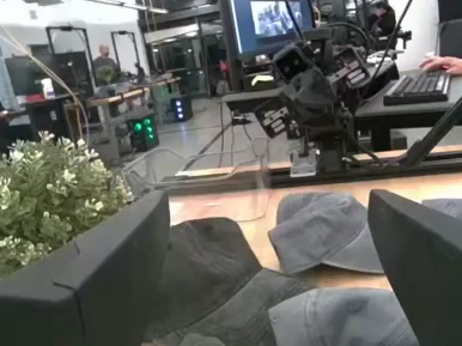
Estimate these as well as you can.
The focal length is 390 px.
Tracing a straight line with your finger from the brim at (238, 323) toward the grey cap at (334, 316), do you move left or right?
right
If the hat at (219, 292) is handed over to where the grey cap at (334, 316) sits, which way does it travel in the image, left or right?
right
